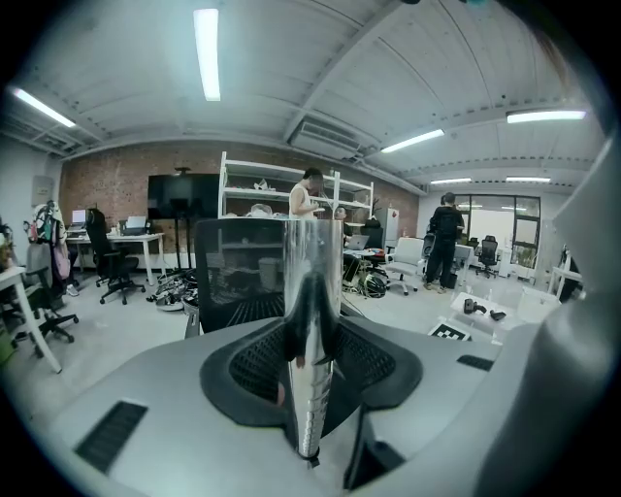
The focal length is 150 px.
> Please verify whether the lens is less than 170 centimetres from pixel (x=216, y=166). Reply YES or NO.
NO
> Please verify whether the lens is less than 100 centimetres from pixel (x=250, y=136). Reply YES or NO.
NO
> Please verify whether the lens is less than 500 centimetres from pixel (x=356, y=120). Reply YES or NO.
YES
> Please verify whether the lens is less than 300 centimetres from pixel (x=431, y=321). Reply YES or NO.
YES
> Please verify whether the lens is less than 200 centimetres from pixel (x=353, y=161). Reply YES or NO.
NO
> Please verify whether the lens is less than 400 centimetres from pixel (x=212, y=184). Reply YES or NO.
YES
